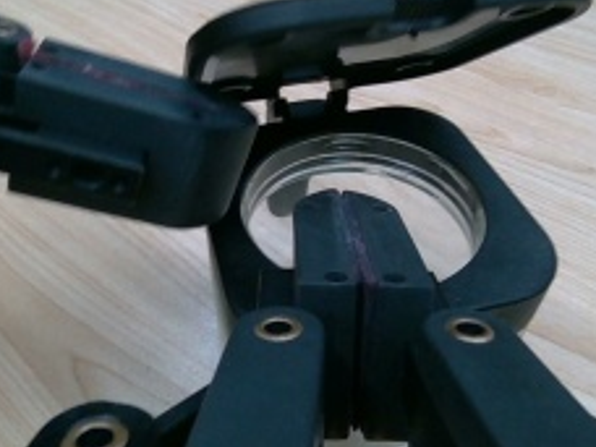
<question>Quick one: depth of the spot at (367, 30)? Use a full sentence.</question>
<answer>The spot at (367, 30) is at a depth of 11.8 cm.</answer>
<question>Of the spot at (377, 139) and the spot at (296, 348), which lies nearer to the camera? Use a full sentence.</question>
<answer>The spot at (377, 139) and the spot at (296, 348) differ in depth, and the closer of them is the spot at (296, 348).</answer>
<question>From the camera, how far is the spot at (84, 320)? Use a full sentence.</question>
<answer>In camera coordinates, the spot at (84, 320) has a depth of 20.8 cm.</answer>
